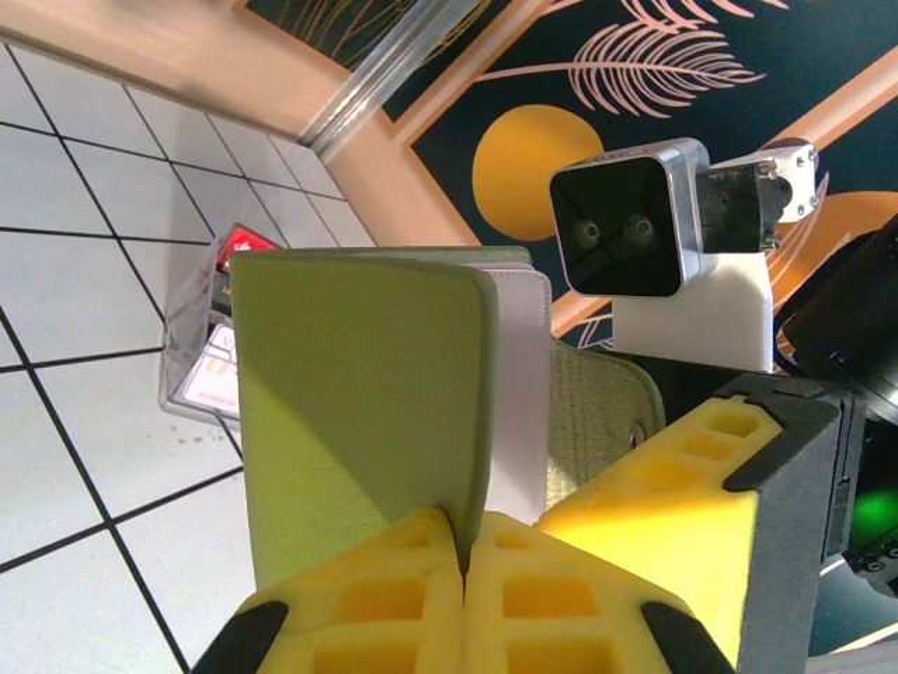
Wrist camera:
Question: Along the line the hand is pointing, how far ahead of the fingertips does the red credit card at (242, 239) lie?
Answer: About 0.317 meters.

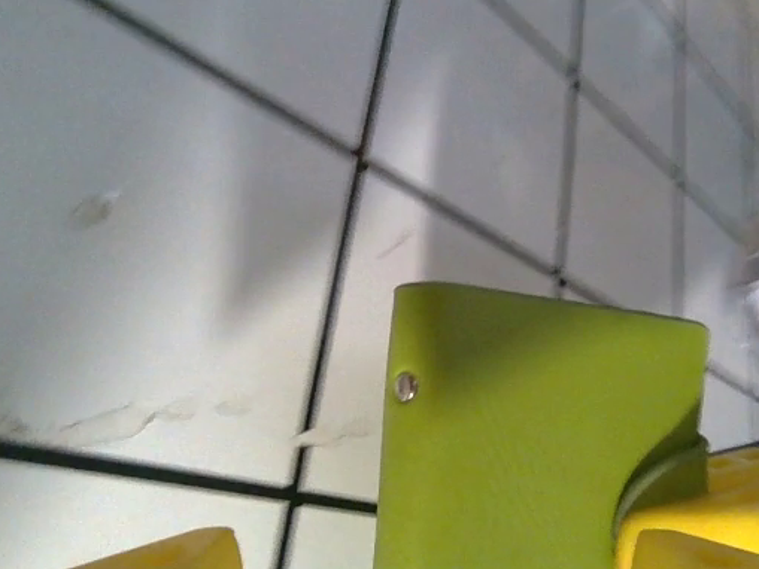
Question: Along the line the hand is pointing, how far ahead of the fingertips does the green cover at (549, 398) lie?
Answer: About 0.045 meters.

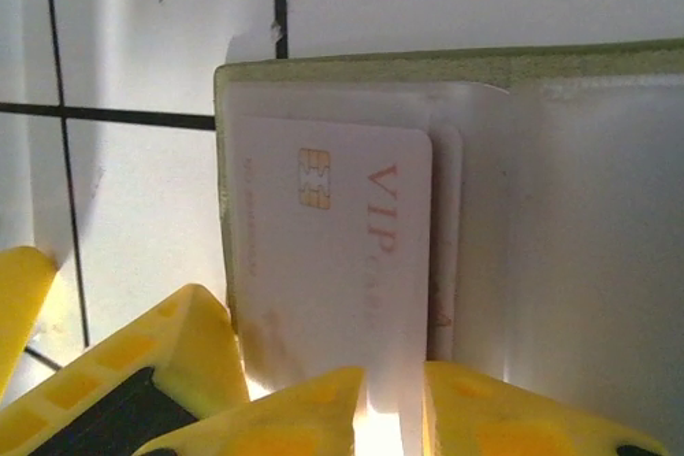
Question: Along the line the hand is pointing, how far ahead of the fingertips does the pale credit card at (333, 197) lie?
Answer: About 0.025 meters.

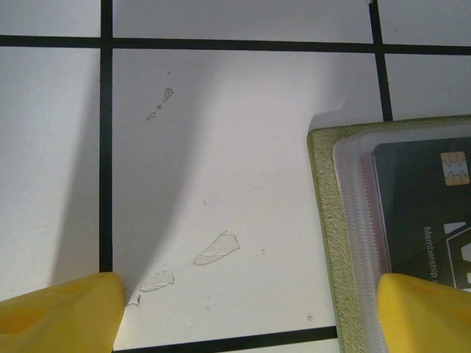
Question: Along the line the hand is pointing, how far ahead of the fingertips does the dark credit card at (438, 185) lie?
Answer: About 0.020 meters.

